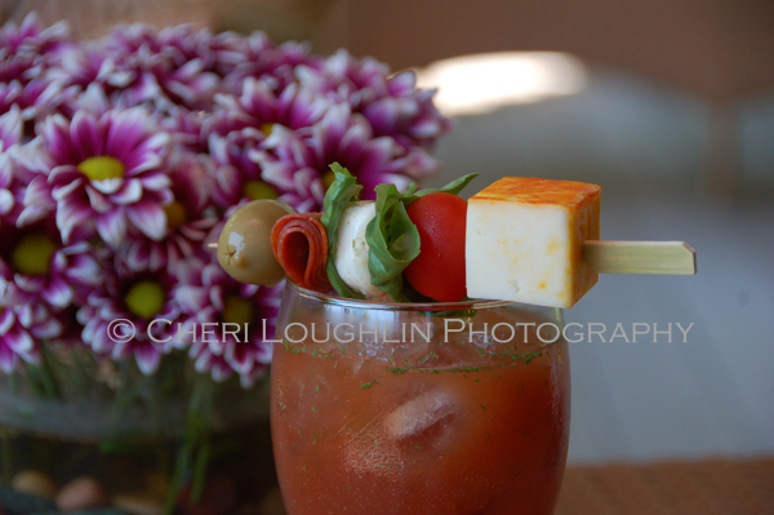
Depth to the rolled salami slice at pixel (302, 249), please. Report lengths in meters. 0.26 meters
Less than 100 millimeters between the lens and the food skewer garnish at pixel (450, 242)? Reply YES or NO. NO
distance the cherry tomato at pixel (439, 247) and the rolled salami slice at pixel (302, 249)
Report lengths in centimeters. 4 centimeters
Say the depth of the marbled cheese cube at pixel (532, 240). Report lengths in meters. 0.23 meters
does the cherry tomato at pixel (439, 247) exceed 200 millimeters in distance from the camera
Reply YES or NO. YES
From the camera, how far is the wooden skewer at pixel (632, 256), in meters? 0.23 meters
